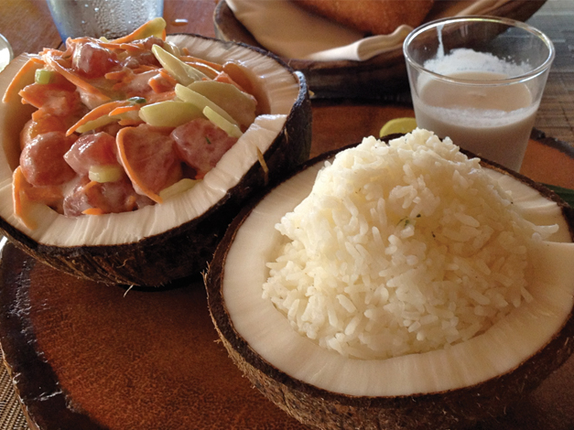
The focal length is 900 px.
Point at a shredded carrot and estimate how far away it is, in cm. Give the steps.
Location: (130, 167)
Edge pixels: (117, 133), (158, 203)
Size in the image = sqrt((158 - 117)^2 + (203 - 133)^2) = 81 px
Actual size ≈ 2.9 cm
Depth = focal length * actual size / size in the image = 900 * 2.9 / 81 = 32.2 cm
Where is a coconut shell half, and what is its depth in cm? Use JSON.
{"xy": [404, 377], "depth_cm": 25.9}
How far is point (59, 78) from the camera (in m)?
0.343
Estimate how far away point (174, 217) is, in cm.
31.4
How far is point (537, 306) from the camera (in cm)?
27.1
